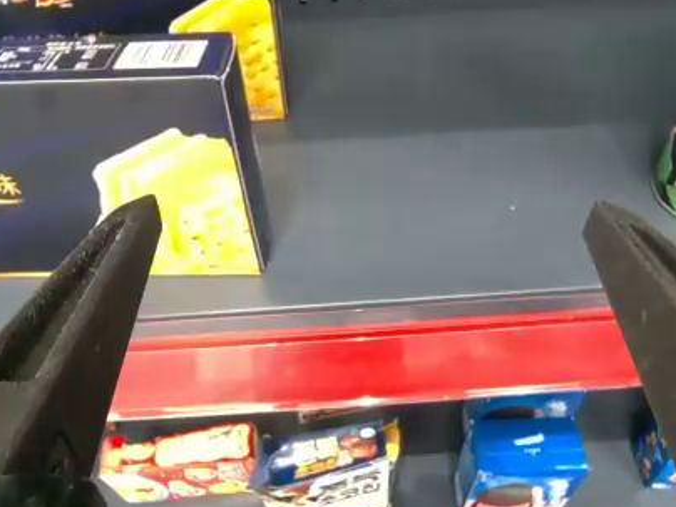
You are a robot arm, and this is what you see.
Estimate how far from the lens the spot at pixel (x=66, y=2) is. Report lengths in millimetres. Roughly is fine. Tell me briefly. 283 mm, roughly.
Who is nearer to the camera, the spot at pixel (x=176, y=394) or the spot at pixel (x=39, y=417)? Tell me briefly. The spot at pixel (x=39, y=417) is the nearer one.
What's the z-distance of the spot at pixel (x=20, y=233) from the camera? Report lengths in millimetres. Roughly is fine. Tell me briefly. The camera is 244 mm from the spot at pixel (x=20, y=233).
